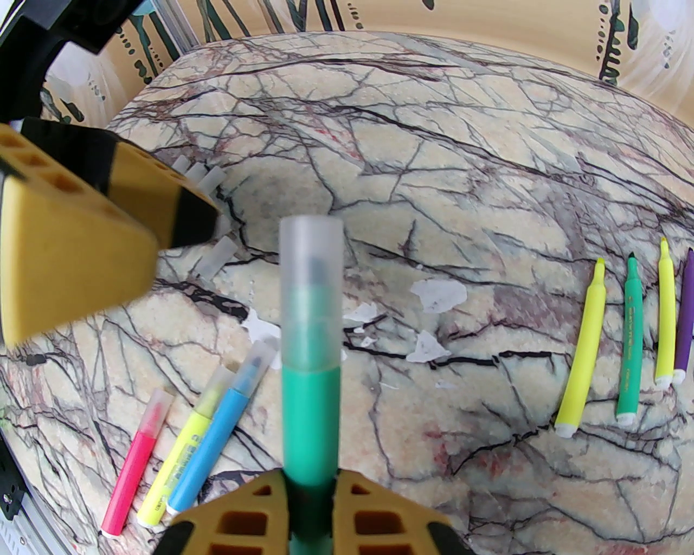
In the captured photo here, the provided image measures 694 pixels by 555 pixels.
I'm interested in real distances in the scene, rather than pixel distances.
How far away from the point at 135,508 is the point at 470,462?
0.228m

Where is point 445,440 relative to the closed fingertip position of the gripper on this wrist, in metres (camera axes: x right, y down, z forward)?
(0.072, 0.040, 0.088)

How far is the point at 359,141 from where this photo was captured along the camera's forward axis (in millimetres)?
307

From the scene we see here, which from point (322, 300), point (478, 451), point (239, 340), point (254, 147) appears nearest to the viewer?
point (322, 300)

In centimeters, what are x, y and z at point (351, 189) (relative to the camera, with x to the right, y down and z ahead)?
(3.1, -7.2, 28.2)

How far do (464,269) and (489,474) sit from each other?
13.1cm

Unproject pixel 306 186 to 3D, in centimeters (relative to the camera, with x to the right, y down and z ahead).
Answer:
(-0.5, -7.9, 29.7)

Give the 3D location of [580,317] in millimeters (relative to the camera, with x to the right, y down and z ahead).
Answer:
(173, 23, 184)

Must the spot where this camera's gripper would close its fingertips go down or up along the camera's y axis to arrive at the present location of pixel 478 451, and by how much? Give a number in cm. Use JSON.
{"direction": "down", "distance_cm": 4.6}

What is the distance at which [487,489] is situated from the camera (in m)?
0.157

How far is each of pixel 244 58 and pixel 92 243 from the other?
535 mm

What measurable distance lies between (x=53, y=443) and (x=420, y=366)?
323 millimetres

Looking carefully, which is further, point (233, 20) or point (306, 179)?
point (233, 20)

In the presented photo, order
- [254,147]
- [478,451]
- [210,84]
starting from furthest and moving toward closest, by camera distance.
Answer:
[210,84] > [254,147] > [478,451]

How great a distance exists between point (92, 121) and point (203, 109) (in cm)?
31.9

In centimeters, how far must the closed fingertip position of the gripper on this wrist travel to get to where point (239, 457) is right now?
13.8

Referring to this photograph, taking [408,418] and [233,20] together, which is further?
[233,20]

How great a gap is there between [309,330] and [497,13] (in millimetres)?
500

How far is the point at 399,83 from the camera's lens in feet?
1.118

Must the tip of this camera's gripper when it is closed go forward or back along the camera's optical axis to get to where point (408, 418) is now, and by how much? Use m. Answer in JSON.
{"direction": "forward", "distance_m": 0.101}

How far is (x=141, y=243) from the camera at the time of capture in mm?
73

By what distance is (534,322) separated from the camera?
7.60 inches

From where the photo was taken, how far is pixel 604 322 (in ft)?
0.576

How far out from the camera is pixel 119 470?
0.218 metres

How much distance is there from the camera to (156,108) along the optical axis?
0.473m

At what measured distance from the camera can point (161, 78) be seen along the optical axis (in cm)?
54.5

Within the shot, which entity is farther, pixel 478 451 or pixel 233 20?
pixel 233 20
